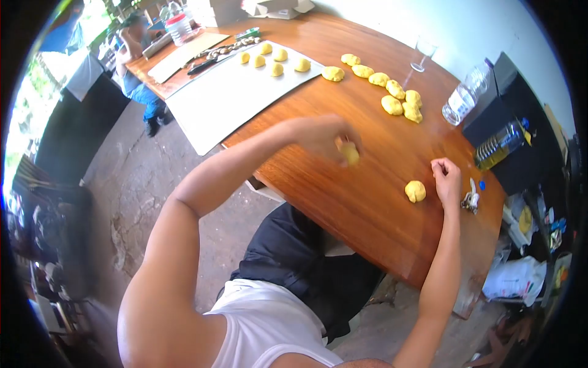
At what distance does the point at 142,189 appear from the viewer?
126.0cm

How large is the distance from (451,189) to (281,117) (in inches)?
16.80

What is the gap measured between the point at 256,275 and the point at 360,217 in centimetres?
30.7

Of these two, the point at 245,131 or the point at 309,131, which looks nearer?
the point at 309,131

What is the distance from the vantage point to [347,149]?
1.109 ft

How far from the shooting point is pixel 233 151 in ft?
0.907

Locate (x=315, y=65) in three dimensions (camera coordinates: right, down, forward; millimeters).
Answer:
(69, -369, 510)

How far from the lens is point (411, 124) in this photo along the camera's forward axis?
432mm

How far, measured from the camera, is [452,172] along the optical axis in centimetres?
31.0

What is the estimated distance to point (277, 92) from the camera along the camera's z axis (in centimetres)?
47.4

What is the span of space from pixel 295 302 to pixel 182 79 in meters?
0.813

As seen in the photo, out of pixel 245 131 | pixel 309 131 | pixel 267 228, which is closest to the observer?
pixel 309 131

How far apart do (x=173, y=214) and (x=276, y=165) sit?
0.232 metres

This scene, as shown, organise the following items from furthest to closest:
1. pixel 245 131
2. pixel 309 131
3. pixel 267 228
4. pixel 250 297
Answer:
1. pixel 267 228
2. pixel 245 131
3. pixel 250 297
4. pixel 309 131

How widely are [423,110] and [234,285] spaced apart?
2.559 feet

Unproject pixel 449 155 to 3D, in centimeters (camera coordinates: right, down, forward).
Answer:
(44.1, -7.7, 39.5)

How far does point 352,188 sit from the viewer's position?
376 mm

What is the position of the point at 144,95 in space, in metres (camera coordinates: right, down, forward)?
(-1.230, -0.719, 1.068)

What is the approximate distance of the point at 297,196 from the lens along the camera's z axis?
376 millimetres

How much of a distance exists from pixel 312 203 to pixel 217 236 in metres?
0.947

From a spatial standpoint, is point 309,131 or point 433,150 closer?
point 309,131

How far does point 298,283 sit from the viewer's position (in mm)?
447
